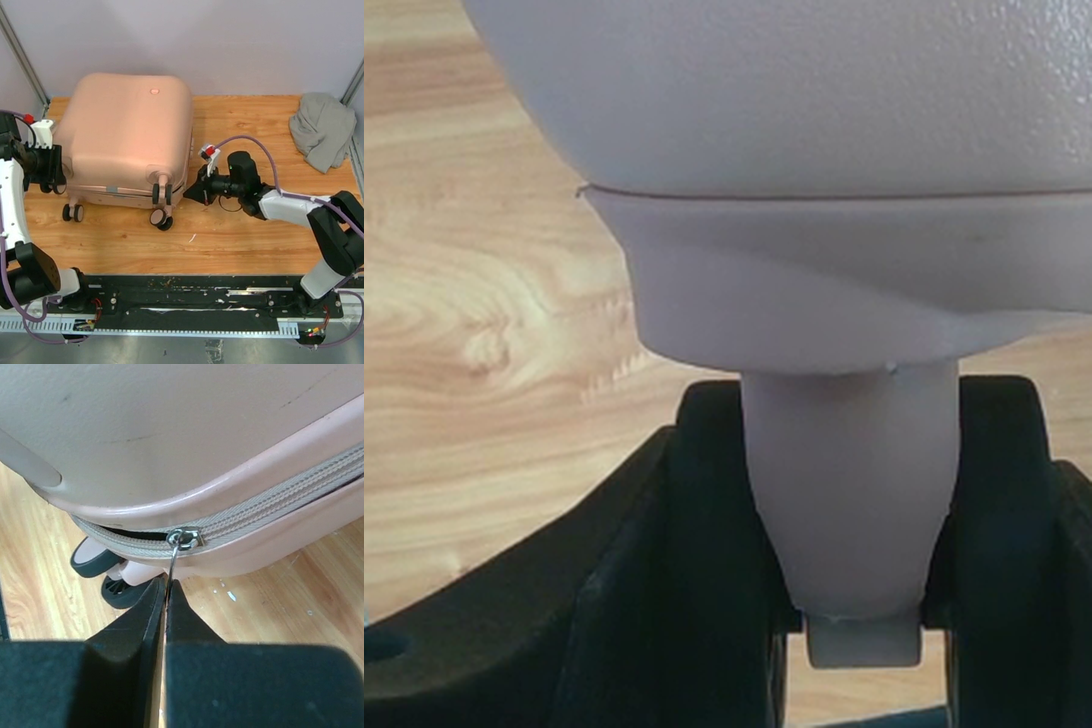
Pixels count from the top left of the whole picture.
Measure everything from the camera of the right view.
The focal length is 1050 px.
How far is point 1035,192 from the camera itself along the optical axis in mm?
77

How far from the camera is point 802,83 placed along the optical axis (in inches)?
2.98

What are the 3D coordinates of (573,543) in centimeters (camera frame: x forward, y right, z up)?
(10.6, -1.5, -1.7)

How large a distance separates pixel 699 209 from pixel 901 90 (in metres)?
0.02

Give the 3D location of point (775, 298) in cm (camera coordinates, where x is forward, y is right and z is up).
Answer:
(8.7, 0.4, 0.5)

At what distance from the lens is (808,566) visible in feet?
0.36

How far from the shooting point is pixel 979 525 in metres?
0.11

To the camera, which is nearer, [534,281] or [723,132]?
[723,132]

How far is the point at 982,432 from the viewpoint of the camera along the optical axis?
116mm

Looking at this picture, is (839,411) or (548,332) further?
(548,332)

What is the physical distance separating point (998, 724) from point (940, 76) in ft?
0.24

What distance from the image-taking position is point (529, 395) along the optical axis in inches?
14.10

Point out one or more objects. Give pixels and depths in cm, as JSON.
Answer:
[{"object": "wheel post", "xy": [848, 467], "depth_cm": 10.5}]

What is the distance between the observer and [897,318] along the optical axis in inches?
3.40

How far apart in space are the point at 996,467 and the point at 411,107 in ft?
0.87

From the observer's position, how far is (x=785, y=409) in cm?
10.4

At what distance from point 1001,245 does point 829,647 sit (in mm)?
58

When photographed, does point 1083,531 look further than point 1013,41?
Yes
